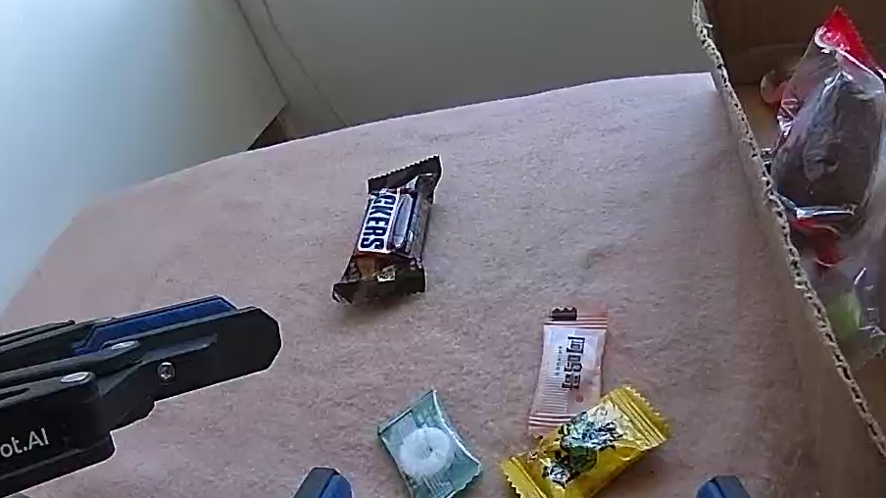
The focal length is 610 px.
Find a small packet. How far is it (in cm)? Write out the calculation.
Position in the image: (435, 466)
Edges: (399, 472), (458, 435)
Span in the image = sqrt((458 - 399)**2 + (472 - 435)**2) = 70 px
Real span ~ 2.3 cm
Distance from the camera = focal length * real span / span in the image = 610 * 2.3 / 70 = 20.0 cm
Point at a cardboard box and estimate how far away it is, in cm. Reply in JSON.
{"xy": [772, 14], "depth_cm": 25.2}
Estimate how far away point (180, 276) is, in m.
0.32
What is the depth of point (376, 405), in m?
0.22
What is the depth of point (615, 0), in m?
0.63
